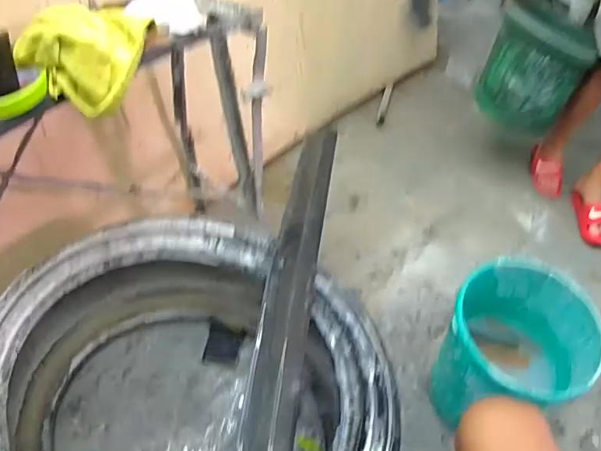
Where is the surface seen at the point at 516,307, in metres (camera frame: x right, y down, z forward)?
(0.411, 0.159, 0.842)

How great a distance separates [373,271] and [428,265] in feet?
0.457

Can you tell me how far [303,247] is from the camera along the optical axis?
76.8 centimetres

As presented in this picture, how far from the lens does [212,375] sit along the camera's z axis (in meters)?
0.872

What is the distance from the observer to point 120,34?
554mm

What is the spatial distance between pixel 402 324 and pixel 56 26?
0.851m

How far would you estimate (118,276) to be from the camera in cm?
92.8

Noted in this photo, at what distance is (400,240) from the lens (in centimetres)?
117.4

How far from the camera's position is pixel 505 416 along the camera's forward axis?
46.9 centimetres

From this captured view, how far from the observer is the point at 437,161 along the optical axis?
145.6cm

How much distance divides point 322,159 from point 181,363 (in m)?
0.486

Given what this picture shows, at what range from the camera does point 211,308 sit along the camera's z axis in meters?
0.937

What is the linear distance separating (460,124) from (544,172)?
37.2 centimetres

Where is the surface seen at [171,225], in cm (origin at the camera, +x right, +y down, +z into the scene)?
(-22.5, 0.1, 81.1)

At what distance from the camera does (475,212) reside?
1.276 m

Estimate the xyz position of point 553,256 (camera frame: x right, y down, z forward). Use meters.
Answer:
(0.673, 0.083, 1.152)

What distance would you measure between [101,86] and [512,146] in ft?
4.734
